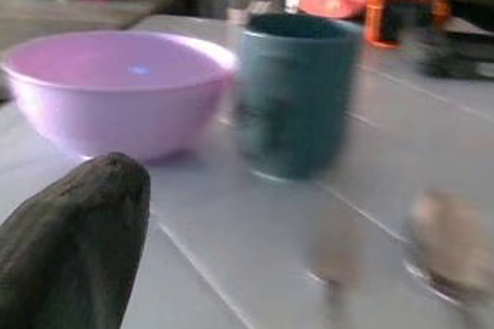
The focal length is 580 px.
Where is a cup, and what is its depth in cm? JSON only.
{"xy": [295, 71], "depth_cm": 32.4}
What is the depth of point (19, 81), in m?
0.332
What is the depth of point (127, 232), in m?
0.090
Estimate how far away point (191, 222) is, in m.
0.314
